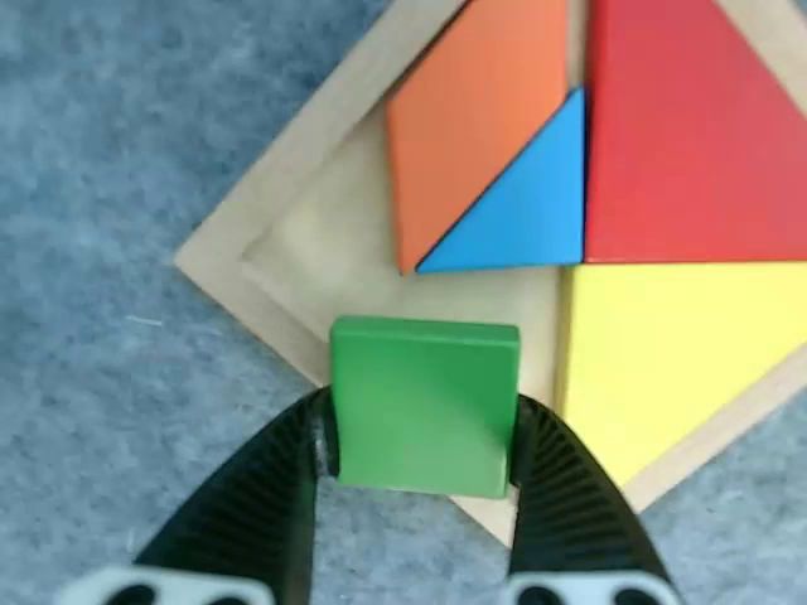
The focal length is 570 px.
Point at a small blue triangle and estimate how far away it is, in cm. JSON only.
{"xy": [530, 208], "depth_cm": 11.6}
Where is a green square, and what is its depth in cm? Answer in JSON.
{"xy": [424, 403], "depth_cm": 10.9}
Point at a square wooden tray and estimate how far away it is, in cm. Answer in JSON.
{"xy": [252, 271], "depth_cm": 12.5}
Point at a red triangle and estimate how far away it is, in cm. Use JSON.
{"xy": [694, 125], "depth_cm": 11.1}
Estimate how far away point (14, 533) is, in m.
0.15
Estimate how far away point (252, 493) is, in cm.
9.0
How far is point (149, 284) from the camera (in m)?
0.13
